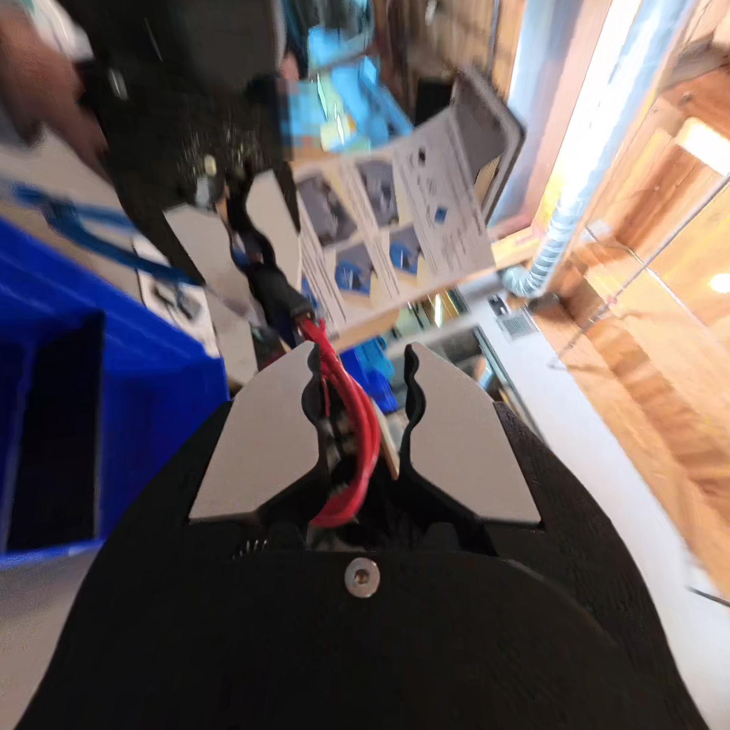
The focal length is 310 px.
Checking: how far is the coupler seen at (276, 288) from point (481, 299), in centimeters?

453.5

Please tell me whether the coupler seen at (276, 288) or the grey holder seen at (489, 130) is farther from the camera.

grey holder

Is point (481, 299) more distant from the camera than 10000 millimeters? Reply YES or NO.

NO

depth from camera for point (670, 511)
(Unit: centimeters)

301.5

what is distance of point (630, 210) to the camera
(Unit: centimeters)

261.4

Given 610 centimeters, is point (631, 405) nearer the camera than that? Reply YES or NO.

YES

